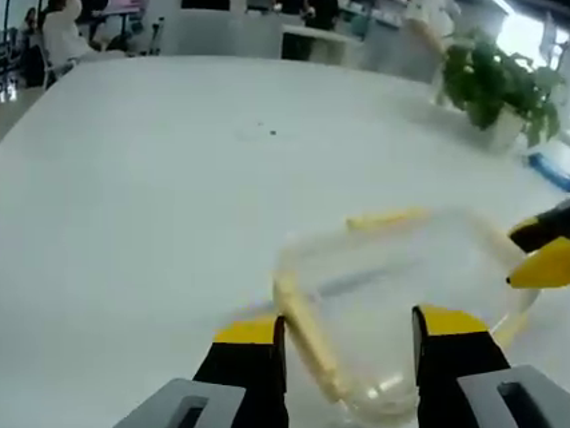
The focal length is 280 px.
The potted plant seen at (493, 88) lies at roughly 0.479 meters from the camera.
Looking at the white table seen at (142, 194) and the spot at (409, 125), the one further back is the spot at (409, 125).
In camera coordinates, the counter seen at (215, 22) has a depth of 0.773 meters.
